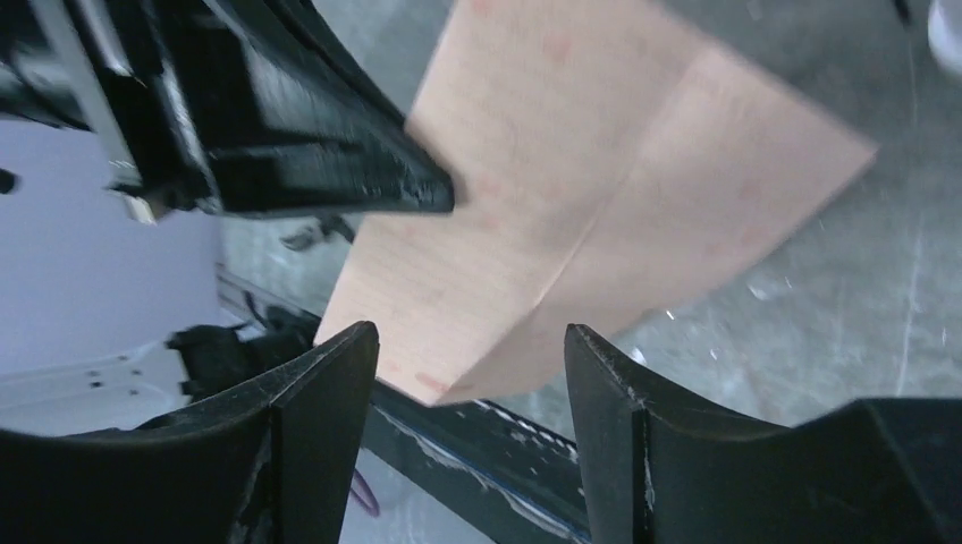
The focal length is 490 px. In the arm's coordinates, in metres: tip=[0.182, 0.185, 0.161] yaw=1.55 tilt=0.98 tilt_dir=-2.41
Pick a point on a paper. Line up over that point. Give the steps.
Paper: at (642, 161)
Going straight down, the gripper lands at: (592, 293)
Error right in the image ≈ 0.025 m
Error up in the image ≈ 0.051 m
Image right, in the arm's axes = (cos(yaw), sin(yaw)) = (cos(1.55), sin(1.55)) = (0.021, 1.000)
Image up, in the arm's axes = (-sin(yaw), cos(yaw)) = (-1.000, 0.021)
Move = error right × image right + error up × image up = 0.025 × (0.021, 1.000) + 0.051 × (-1.000, 0.021) = (-0.050, 0.026) m
New position = tip + move = (0.182, 0.185) + (-0.050, 0.026) = (0.132, 0.211) m
Distance to move = √((-0.050)² + 0.026²) = 0.056 m
Lined up before moving (within 0.02 m)? 0.056 ≥ 0.02, so no
